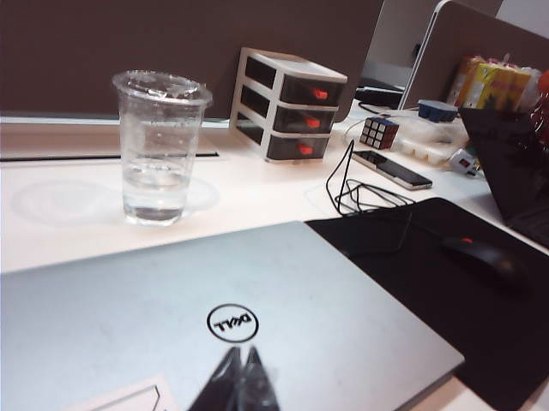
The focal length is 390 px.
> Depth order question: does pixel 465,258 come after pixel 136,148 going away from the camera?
yes
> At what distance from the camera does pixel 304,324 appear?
31.7 cm
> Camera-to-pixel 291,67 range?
64.1 cm
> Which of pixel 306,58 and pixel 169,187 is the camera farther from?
pixel 306,58
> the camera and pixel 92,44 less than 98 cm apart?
yes
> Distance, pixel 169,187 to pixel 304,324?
20.2 cm
